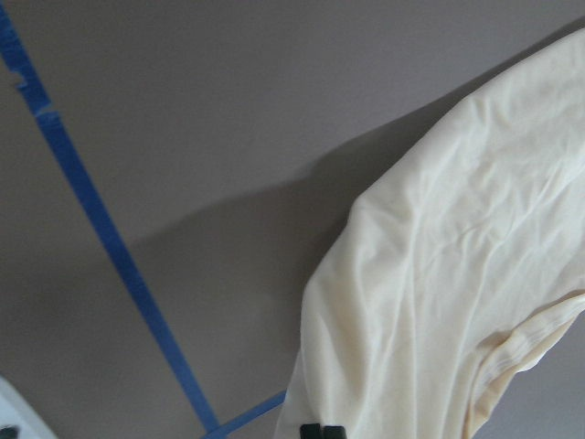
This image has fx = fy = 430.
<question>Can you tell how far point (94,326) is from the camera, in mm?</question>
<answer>Close to 239 mm.</answer>
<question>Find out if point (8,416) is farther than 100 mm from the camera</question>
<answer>Yes</answer>
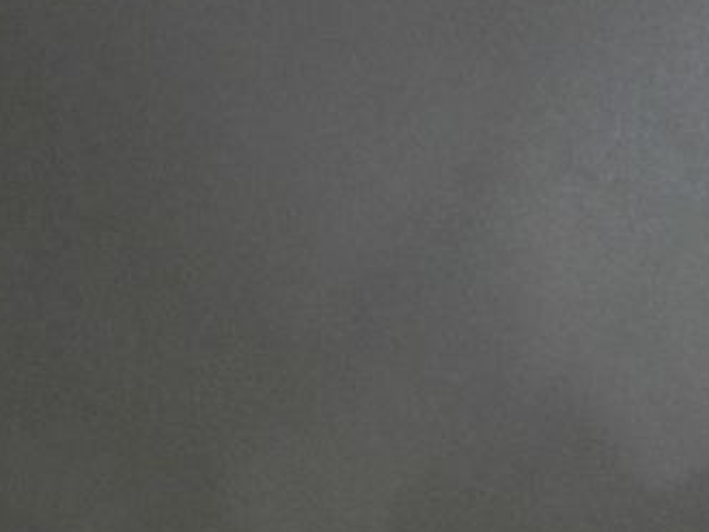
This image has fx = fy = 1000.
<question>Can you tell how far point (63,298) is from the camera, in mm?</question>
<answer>Close to 142 mm.</answer>
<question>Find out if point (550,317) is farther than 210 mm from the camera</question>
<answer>No</answer>
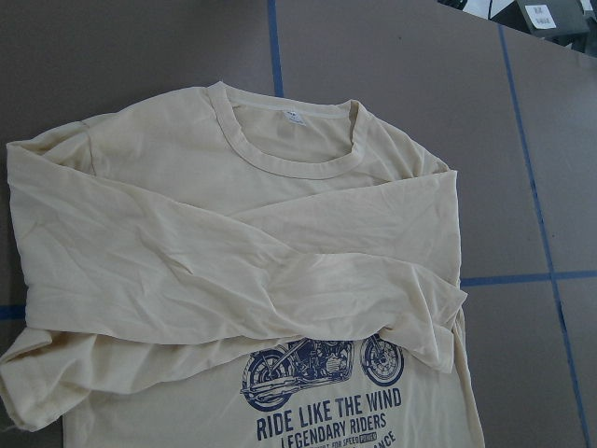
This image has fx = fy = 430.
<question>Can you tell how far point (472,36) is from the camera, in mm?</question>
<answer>Close to 646 mm.</answer>
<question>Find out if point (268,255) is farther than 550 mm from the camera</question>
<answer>No</answer>
